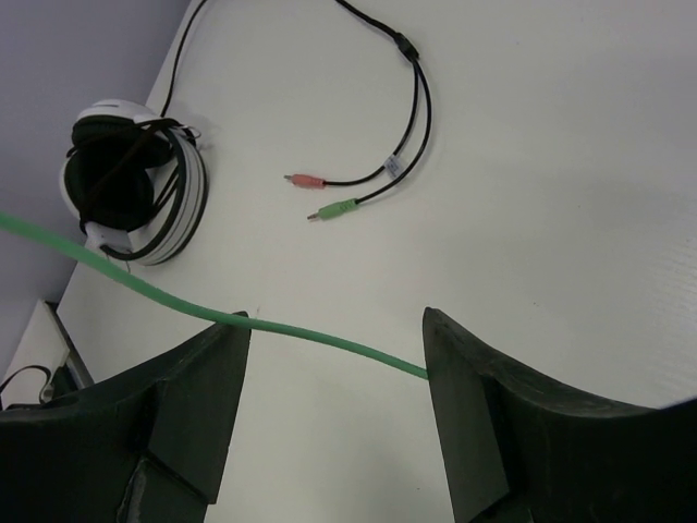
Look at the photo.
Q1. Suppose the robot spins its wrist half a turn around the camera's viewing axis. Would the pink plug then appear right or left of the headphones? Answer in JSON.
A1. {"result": "left"}

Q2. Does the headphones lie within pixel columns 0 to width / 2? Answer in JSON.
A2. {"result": "yes"}

